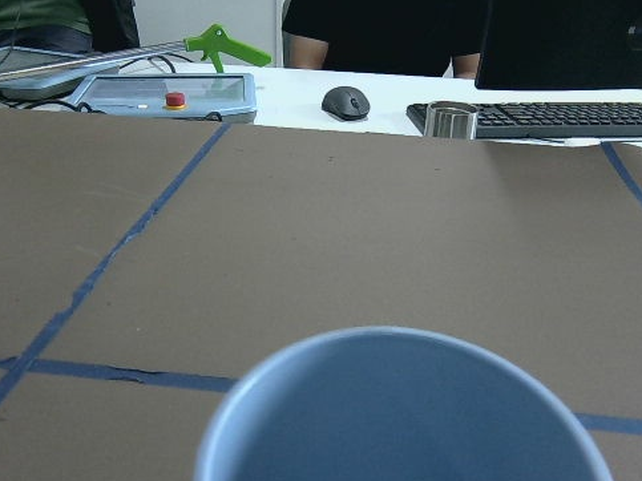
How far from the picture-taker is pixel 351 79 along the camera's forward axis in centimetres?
124.8

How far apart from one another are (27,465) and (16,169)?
34.9 cm

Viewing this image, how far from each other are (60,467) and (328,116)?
0.826m

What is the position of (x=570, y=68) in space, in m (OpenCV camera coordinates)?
(0.286, -0.197, 0.693)

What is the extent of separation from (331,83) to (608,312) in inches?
36.20

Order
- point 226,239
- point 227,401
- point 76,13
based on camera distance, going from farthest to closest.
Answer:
point 76,13 → point 226,239 → point 227,401

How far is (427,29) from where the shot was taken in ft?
4.722

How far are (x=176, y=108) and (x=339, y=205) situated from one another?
519 mm

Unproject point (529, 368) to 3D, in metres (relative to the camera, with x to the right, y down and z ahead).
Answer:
(0.110, 0.068, 0.326)

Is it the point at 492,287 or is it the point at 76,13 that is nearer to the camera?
the point at 492,287

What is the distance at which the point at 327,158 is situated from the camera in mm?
587

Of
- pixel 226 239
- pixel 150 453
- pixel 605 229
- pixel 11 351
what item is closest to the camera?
pixel 150 453

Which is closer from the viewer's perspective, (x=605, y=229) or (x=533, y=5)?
(x=605, y=229)

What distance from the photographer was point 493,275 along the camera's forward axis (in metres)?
0.408

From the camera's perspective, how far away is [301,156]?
58.8cm

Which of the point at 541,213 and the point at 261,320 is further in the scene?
the point at 541,213

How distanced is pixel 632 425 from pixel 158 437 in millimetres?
220

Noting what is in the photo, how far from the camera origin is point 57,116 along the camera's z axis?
0.668 metres

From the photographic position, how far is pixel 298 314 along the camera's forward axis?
0.364m

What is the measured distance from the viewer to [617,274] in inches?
16.33

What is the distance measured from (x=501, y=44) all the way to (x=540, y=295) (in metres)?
0.377

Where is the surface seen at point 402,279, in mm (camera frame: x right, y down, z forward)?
(53, 25, 400)

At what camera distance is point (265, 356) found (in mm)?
329
